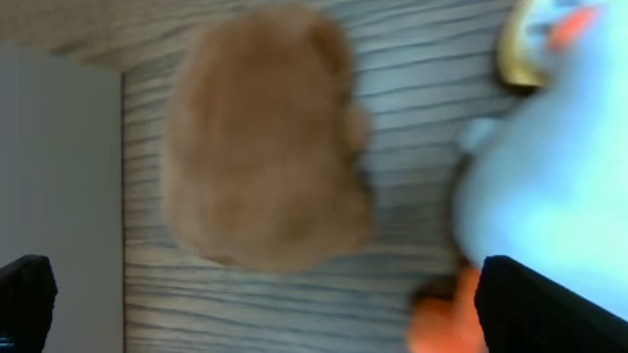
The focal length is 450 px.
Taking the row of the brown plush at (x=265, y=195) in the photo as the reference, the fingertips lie below it.
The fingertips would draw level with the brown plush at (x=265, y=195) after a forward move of 0.051 m.
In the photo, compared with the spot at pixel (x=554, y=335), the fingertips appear higher.
